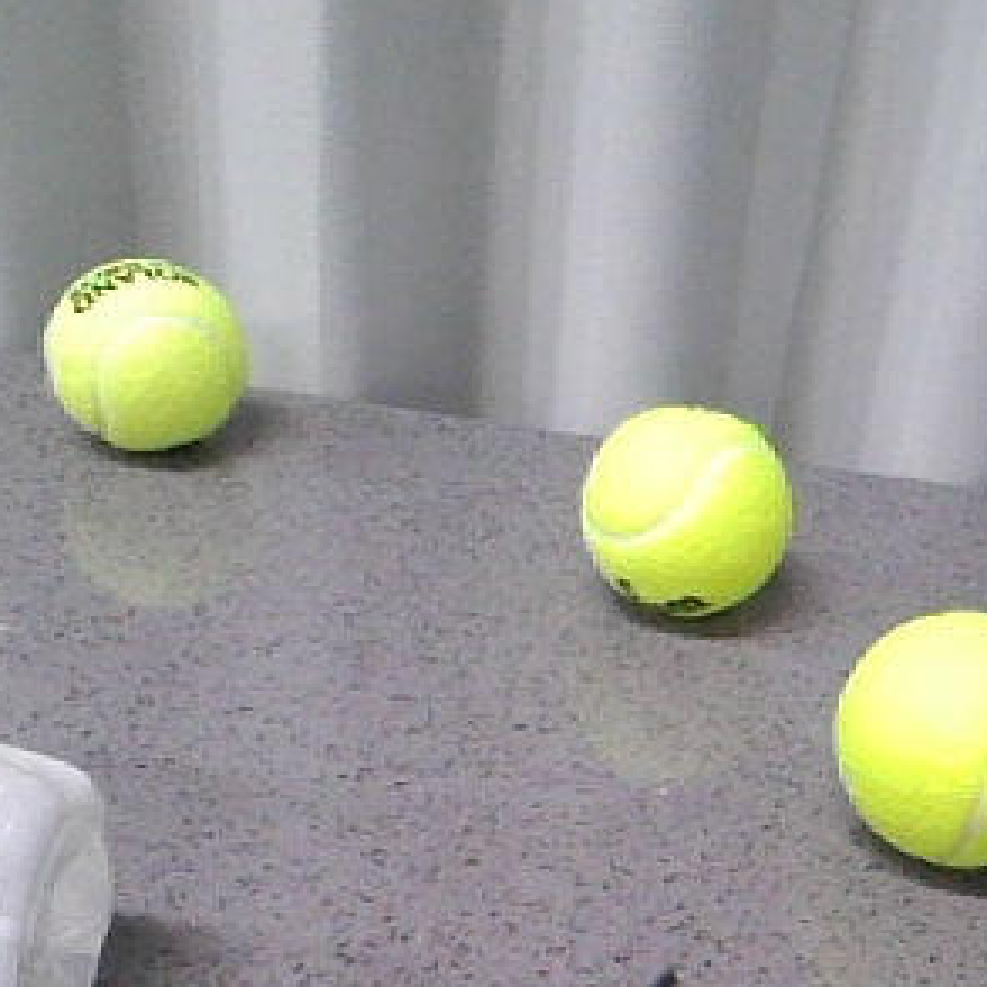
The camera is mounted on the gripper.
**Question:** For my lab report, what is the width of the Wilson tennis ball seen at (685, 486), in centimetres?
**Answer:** Approx. 6.6 centimetres.

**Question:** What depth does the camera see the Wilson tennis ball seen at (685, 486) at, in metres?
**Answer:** Approx. 0.504 metres.

